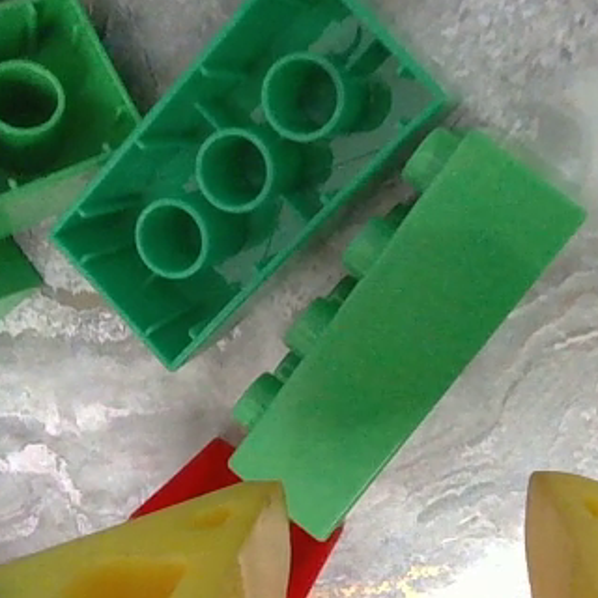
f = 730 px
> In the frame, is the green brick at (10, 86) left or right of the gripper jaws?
left
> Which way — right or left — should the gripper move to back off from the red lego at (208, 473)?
right
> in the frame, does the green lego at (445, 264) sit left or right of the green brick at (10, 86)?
right
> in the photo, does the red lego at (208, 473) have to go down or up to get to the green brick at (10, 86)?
up
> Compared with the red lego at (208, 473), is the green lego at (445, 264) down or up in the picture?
up
